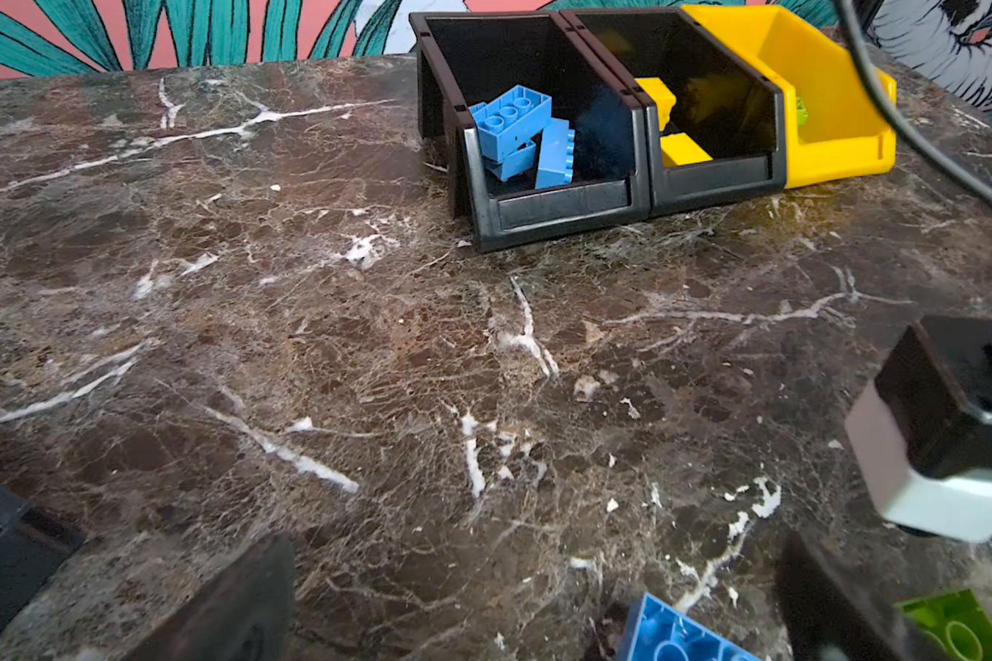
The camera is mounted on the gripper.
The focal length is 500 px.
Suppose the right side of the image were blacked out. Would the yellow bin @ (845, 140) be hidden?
yes
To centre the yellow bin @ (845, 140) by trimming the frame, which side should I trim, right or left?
left
